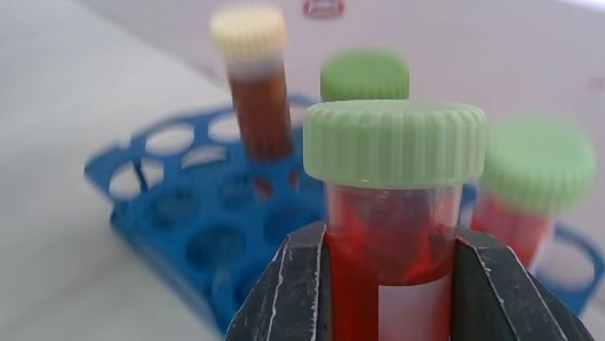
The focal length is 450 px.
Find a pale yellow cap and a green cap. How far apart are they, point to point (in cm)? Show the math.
Pale yellow cap: at (248, 33), depth ≈ 19.8 cm
Green cap: at (391, 144), depth ≈ 7.2 cm
Difference in the image plane ≈ 7.9 cm
Depth difference = 19.8 - 7.2 = 12.6 cm
Total distance = √(difference in the image plane² + depth difference²) = √(7.9² + 12.6²) = 14.9 cm
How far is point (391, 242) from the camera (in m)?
0.079
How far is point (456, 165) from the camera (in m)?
0.073
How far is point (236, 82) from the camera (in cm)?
21.4
